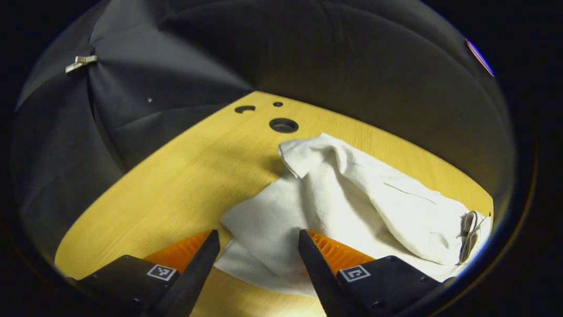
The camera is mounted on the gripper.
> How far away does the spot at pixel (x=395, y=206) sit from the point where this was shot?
Approximately 17.3 centimeters
